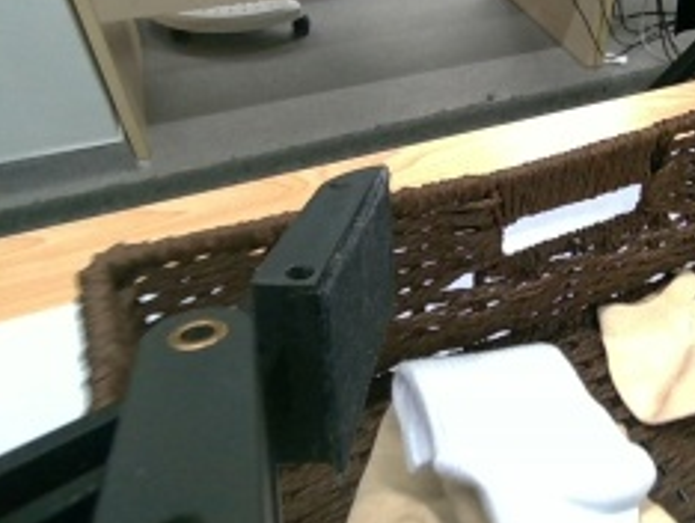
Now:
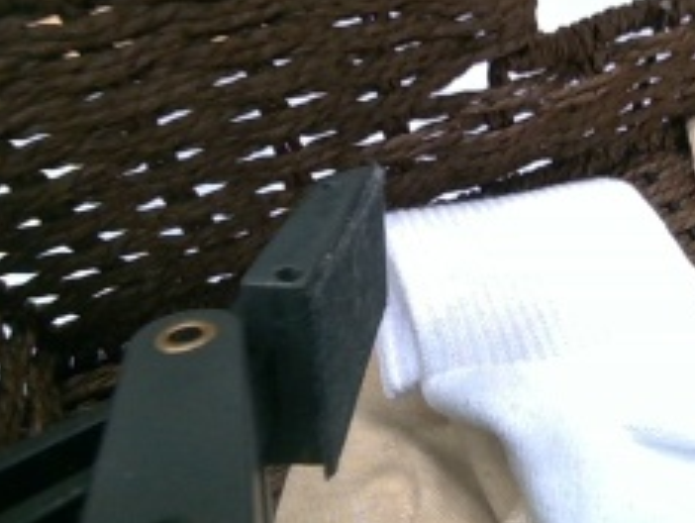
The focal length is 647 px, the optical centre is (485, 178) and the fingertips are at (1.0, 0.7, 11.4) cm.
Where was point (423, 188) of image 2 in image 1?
[428, 347]
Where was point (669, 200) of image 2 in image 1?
[586, 360]
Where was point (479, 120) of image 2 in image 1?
[467, 305]
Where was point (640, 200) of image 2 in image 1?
[565, 358]
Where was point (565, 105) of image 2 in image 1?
[519, 297]
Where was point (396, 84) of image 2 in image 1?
[421, 284]
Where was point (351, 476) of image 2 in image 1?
out of view
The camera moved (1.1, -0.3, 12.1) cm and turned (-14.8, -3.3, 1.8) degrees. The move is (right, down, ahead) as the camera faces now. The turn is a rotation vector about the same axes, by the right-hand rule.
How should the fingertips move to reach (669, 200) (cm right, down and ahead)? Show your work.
Same point in image 1: (586, 360)
Lens distortion: small
With the camera's turn undone = (586, 360) rotated by (14.8, 3.3, -1.8) degrees = (623, 186)
Disparity in x = 623 - 669 = -46 px
Pixels from centre = 623 - 485 = 138 px
Depth = (focal length * move right - pixels from centre * move ahead) / disparity = (647 * 1.1 - 138 * 12.1) / (-46) = (711.7 - 1669.8) / (-46) = -958.1 / (-46) = 20.8 cm
Right of the camera = (x - centre x) * depth / focal length = (669 - 485) * 20.8 / 647 = 5.9 cm
Down from the camera = (y - centre y) * depth / focal length = (200 - 178) * 20.8 / 647 = 0.7 cm
Offset = (right, down, depth) - fingertips = (5.9, 0.7, 20.8) - (1.0, 0.7, 11.4) = (4.9, 0.0, 9.4) cm
Would closing now pinch that exact spot? no
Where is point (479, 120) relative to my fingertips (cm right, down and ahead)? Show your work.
Same point in image 1: (467, 305)
Lens distortion: small
With the camera's turn undone = (467, 305) rotated by (14.8, 3.3, -1.8) degrees = (506, 136)
Disparity in x = 506 - 479 = 27 px
Pixels from centre = 506 - 485 = 21 px
Depth = (focal length * move right - pixels from centre * move ahead) / disparity = (647 * 1.1 - 21 * 12.1) / 27 = (711.7 - 254.1) / 27 = 457.6 / 27 = 16.9 cm
Right of the camera = (x - centre x) * depth / focal length = (479 - 485) * 16.9 / 647 = -0.2 cm
Down from the camera = (y - centre y) * depth / focal length = (120 - 178) * 16.9 / 647 = -1.5 cm
Offset = (right, down, depth) - fingertips = (-0.2, -1.5, 16.9) - (1.0, 0.7, 11.4) = (-1.2, -2.2, 5.5) cm
Would closing now pinch that exact spot? no
